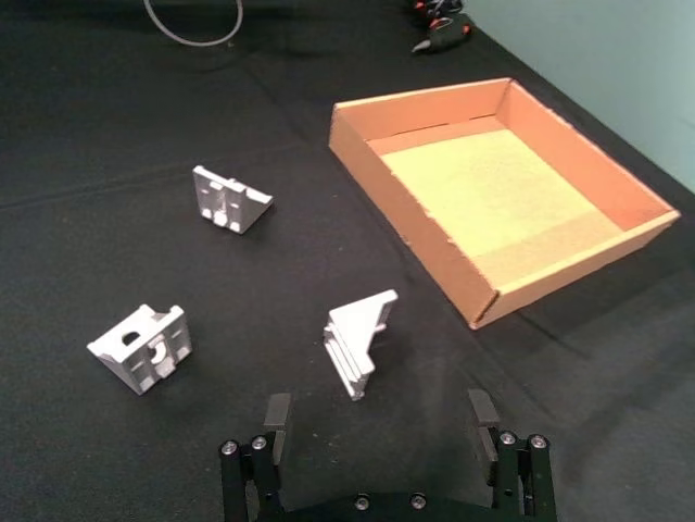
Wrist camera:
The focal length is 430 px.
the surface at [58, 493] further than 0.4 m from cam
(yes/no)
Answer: No.
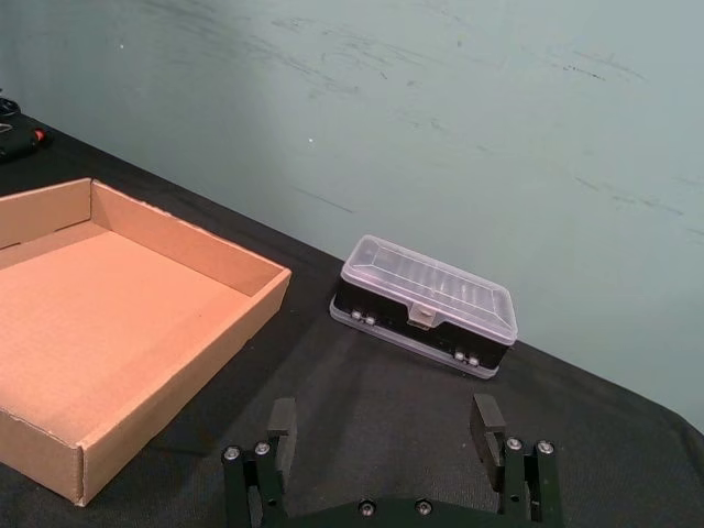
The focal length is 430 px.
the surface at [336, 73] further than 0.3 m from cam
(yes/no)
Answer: Yes.
